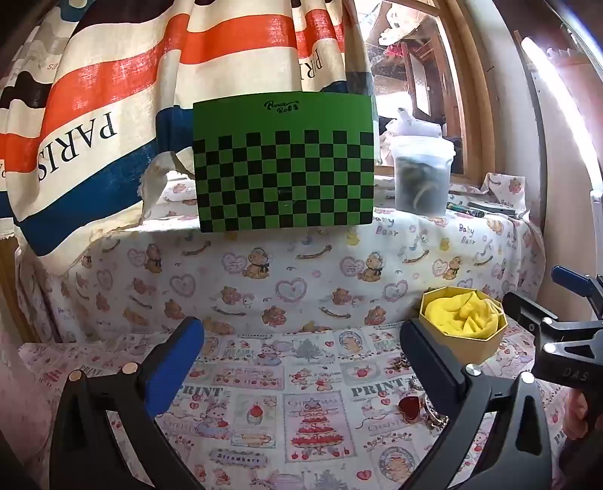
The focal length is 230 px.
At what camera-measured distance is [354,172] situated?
204mm

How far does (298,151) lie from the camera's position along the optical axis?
0.193 meters

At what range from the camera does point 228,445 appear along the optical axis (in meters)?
0.126

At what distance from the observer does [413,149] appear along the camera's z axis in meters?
0.241

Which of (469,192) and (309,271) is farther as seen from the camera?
(469,192)

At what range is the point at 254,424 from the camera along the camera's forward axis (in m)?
0.149

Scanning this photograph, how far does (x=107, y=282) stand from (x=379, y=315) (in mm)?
376

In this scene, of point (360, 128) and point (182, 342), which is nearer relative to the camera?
point (182, 342)

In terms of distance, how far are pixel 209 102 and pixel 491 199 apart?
52.1 centimetres

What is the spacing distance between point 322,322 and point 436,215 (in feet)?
0.676

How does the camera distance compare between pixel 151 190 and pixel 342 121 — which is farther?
pixel 151 190

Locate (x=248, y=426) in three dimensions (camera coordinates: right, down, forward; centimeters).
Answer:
(-4.2, 14.2, 14.6)

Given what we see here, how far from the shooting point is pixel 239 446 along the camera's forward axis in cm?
12.6

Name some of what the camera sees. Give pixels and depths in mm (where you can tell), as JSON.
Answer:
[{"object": "green checkered box", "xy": [282, 166], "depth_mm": 197}, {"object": "striped curtain", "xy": [94, 113]}]

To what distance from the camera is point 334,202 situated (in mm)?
213

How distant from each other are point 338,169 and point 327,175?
12 mm

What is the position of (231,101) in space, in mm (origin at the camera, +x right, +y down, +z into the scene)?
(-62, -136, 171)

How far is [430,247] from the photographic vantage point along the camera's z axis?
0.260m
